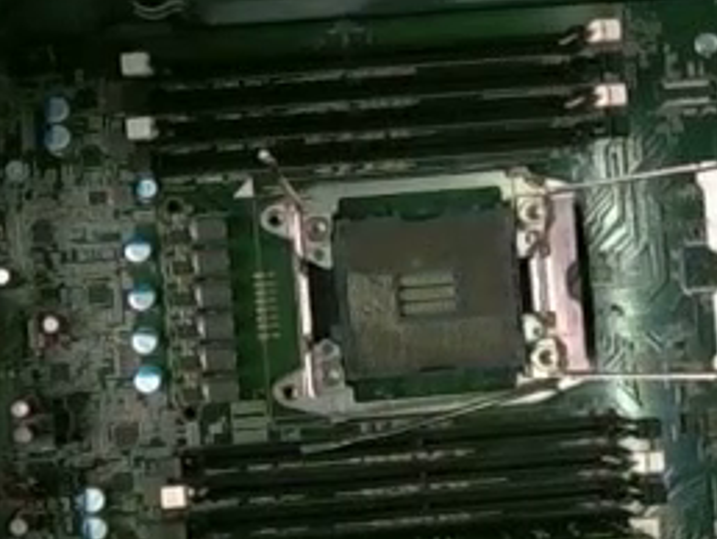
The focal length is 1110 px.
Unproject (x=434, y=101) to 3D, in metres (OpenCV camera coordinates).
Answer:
(0.024, -0.054, 0.363)

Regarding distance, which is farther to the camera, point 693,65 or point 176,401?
point 693,65

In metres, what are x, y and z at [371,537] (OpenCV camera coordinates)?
(0.003, 0.085, 0.354)

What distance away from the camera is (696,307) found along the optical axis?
0.375 m

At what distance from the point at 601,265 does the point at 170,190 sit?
14.2cm

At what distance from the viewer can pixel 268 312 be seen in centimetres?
35.3

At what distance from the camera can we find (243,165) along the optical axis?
1.160 feet

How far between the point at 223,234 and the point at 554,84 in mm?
118

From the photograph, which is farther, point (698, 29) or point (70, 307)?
point (698, 29)

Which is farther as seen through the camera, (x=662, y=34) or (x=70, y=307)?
(x=662, y=34)

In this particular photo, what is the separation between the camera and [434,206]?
0.363 m

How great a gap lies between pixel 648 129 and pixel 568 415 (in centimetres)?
9.7

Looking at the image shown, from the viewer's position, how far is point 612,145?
0.372 metres

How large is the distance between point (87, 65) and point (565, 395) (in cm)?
18.7

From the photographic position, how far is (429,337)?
0.359 m

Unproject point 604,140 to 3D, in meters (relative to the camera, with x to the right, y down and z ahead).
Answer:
(0.078, -0.042, 0.371)

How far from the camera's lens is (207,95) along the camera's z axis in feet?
1.148

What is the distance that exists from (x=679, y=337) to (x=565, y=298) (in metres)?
0.044

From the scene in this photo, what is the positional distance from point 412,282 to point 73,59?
0.427 feet

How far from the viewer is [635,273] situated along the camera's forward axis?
0.373m

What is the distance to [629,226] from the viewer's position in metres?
0.373
